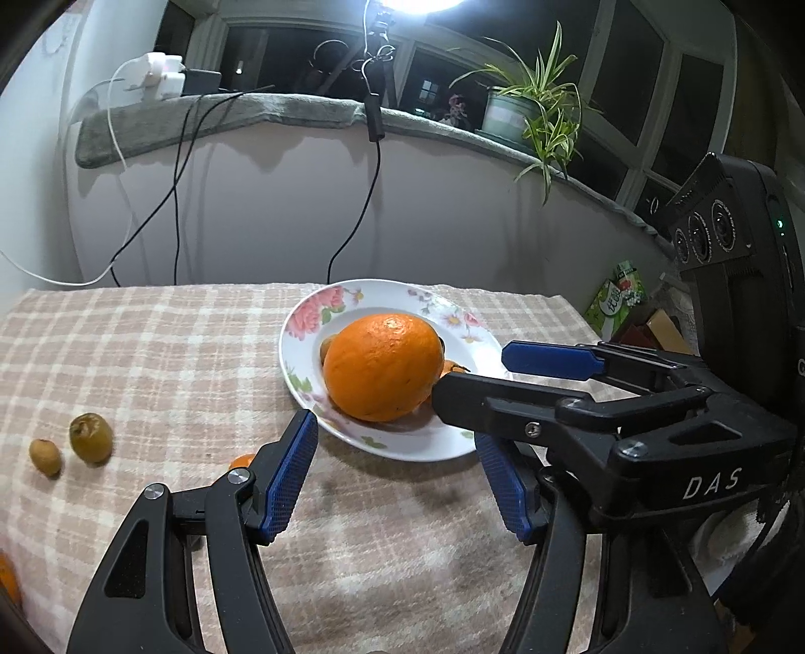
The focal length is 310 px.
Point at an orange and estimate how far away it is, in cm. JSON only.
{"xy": [384, 364], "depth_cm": 15.9}
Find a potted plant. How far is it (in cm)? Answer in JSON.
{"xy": [521, 109], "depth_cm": 41.4}
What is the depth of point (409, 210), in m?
0.458
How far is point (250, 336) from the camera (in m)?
0.242
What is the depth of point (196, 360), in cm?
20.5
